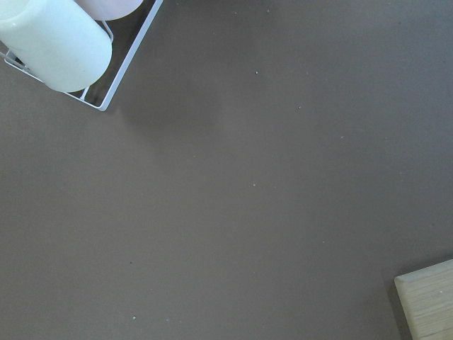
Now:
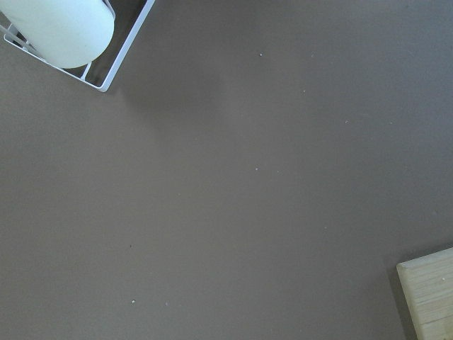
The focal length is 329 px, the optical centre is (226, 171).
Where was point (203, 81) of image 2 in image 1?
[200, 99]
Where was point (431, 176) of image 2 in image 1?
[427, 190]
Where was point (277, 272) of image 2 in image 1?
[276, 287]
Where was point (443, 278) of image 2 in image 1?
[440, 290]
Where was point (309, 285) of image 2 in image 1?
[308, 299]
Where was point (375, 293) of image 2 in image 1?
[374, 306]
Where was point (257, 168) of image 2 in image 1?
[254, 184]
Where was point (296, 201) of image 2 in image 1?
[294, 216]
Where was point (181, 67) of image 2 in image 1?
[178, 86]
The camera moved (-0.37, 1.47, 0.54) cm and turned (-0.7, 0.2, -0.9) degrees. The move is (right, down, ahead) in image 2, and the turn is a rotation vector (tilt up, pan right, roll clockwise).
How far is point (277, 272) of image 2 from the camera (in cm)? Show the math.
Same point in image 1: (276, 287)
Lens distortion: small
Without the rotation = (276, 287) rotated by (0.7, -0.2, 0.9) degrees = (273, 283)
Disparity in y = 283 - 272 = 11 px
Pixels from centre = 283 - 171 = 112 px
Depth = (focal length * move down - pixels from centre * move ahead) / disparity = (329 * 1.47 - 112 * 0.54) / 11 = (483.63 - 60.48) / 11 = 423.15 / 11 = 38.5 cm
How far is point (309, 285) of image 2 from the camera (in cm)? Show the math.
Same point in image 1: (308, 299)
Lens distortion: small
Without the rotation = (308, 299) rotated by (0.7, -0.2, 0.9) degrees = (304, 296)
Disparity in y = 296 - 285 = 11 px
Pixels from centre = 296 - 171 = 125 px
Depth = (focal length * move down - pixels from centre * move ahead) / disparity = (329 * 1.47 - 125 * 0.54) / 11 = (483.63 - 67.5) / 11 = 416.13 / 11 = 37.8 cm
